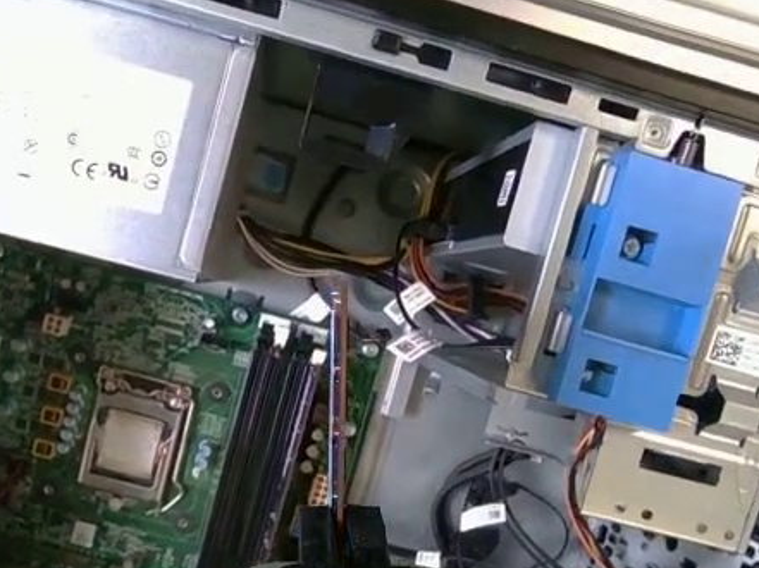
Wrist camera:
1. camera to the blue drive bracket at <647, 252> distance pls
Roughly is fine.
About 21 cm from the camera.
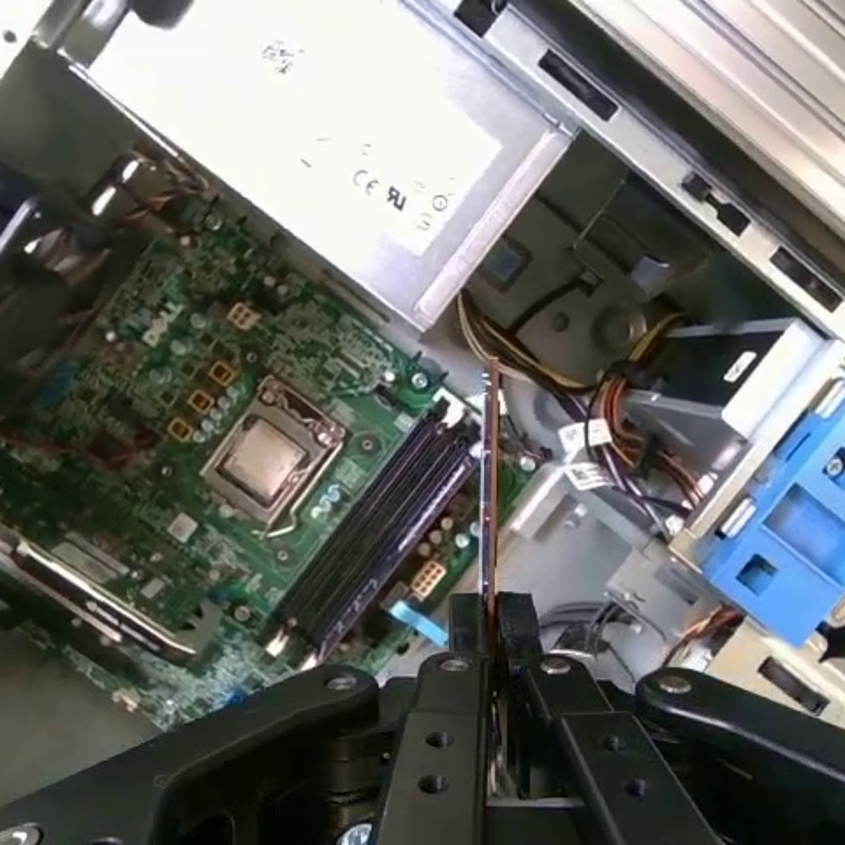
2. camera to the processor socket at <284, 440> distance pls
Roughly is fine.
About 36 cm from the camera.
